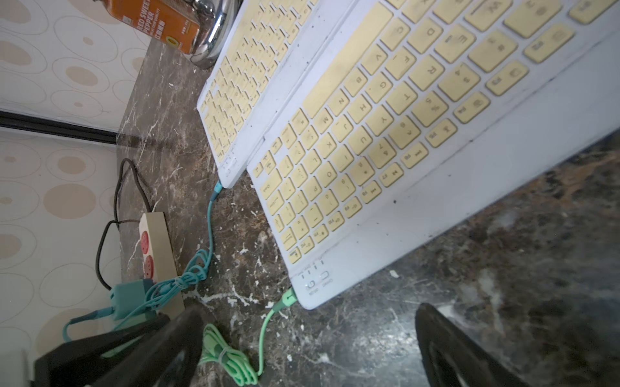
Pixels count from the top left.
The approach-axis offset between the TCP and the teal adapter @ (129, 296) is 14 cm.
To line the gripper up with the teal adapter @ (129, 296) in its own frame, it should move 25 cm to the left and 16 cm down.
